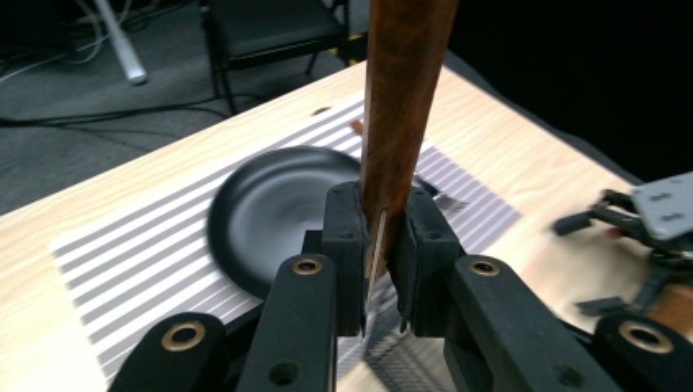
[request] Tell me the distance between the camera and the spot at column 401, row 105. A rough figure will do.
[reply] Approximately 66 mm
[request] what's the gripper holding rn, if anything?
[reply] It's holding a brown wooden piece that looks like a handle, pointing up.
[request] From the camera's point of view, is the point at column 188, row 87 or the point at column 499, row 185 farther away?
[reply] The point at column 188, row 87
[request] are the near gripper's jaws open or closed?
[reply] The jaws are closed around an object.
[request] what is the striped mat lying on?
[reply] The striped mat is lying on a light wood table.
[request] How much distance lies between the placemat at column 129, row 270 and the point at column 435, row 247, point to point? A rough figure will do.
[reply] Approximately 384 mm
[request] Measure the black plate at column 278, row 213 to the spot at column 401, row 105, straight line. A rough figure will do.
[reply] Approximately 355 mm
